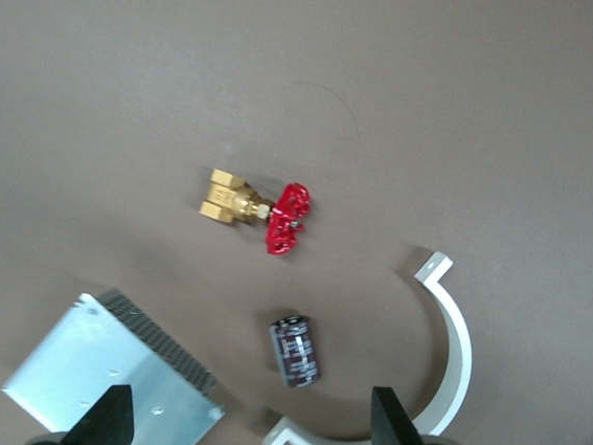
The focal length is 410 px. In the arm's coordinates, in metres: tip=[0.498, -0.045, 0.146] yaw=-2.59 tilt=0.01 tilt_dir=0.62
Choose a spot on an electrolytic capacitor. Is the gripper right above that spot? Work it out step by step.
Electrolytic capacitor: at (295, 350)
Going straight down, the gripper lands at: (266, 317)
Error right in the image ≈ 0.021 m
Error up in the image ≈ -0.019 m
Image right, in the arm's axes = (cos(yaw), sin(yaw)) = (cos(-2.59), sin(-2.59)) = (-0.852, -0.524)
Image up, in the arm's axes = (-sin(yaw), cos(yaw)) = (0.524, -0.852)
Move = error right × image right + error up × image up = 0.021 × (-0.852, -0.524) + (-0.019) × (0.524, -0.852) = (-0.028, 0.005) m
Target = tip + move = (0.498, -0.045) + (-0.028, 0.005) = (0.470, -0.040) m
Distance to move = √((-0.028)² + 0.005²) = 0.028 m
Lined up (within 0.02 m)? 0.028 ≥ 0.02, so no
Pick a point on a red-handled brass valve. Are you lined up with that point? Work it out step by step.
Red-handled brass valve: at (252, 207)
Going straight down, the gripper lands at: (266, 317)
Error right in the image ≈ -0.008 m
Error up in the image ≈ 0.085 m
Image right, in the arm's axes = (cos(yaw), sin(yaw)) = (cos(-2.59), sin(-2.59)) = (-0.852, -0.524)
Image up, in the arm's axes = (-sin(yaw), cos(yaw)) = (0.524, -0.852)
Move = error right × image right + error up × image up = -0.008 × (-0.852, -0.524) + 0.085 × (0.524, -0.852) = (0.051, -0.068) m
Target = tip + move = (0.498, -0.045) + (0.051, -0.068) = (0.549, -0.113) m
Distance to move = √(0.051² + (-0.068)²) = 0.085 m
Lined up (within 0.02 m)? 0.085 ≥ 0.02, so no
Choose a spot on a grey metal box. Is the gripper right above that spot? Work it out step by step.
Grey metal box: at (138, 370)
Going straight down, the gripper lands at: (266, 317)
Error right in the image ≈ -0.090 m
Error up in the image ≈ -0.028 m
Image right, in the arm's axes = (cos(yaw), sin(yaw)) = (cos(-2.59), sin(-2.59)) = (-0.852, -0.524)
Image up, in the arm's axes = (-sin(yaw), cos(yaw)) = (0.524, -0.852)
Move = error right × image right + error up × image up = -0.090 × (-0.852, -0.524) + (-0.028) × (0.524, -0.852) = (0.062, 0.071) m
Target = tip + move = (0.498, -0.045) + (0.062, 0.071) = (0.560, 0.026) m
Distance to move = √(0.062² + 0.071²) = 0.094 m
Lined up (within 0.02 m)? 0.094 ≥ 0.02, so no
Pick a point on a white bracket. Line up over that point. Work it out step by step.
White bracket: at (452, 346)
Going straight down, the gripper lands at: (266, 317)
Error right in the image ≈ 0.143 m
Error up in the image ≈ -0.022 m
Image right, in the arm's axes = (cos(yaw), sin(yaw)) = (cos(-2.59), sin(-2.59)) = (-0.852, -0.524)
Image up, in the arm's axes = (-sin(yaw), cos(yaw)) = (0.524, -0.852)
Move = error right × image right + error up × image up = 0.143 × (-0.852, -0.524) + (-0.022) × (0.524, -0.852) = (-0.133, -0.056) m
Target = tip + move = (0.498, -0.045) + (-0.133, -0.056) = (0.365, -0.101) m
Distance to move = √((-0.133)² + (-0.056)²) = 0.144 m
Lined up already (within 0.02 m)? 0.144 ≥ 0.02, so no
